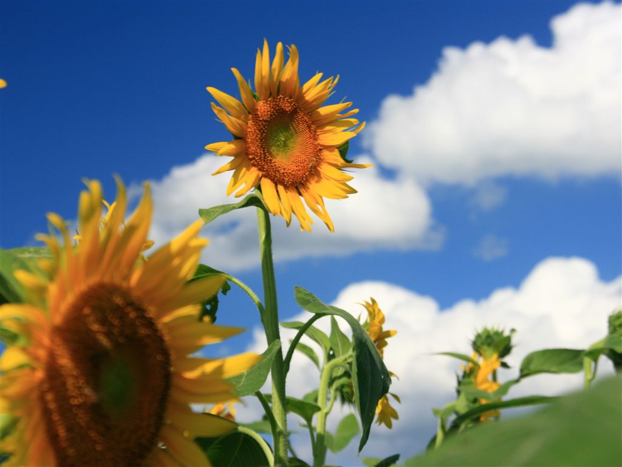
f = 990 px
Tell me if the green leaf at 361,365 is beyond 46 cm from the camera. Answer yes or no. yes
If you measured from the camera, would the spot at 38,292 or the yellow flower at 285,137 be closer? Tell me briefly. The spot at 38,292.
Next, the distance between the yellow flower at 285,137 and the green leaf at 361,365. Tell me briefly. Estimated: 34.5 cm.
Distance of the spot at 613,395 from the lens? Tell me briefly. Roughly 48.6 cm.
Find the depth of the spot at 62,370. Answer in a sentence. That's 68.4 cm.
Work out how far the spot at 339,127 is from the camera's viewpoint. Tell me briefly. About 114.0 cm.
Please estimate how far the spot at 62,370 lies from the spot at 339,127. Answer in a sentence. The distance is about 54.4 cm.
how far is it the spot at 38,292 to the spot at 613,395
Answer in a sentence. It's about 37.9 cm.
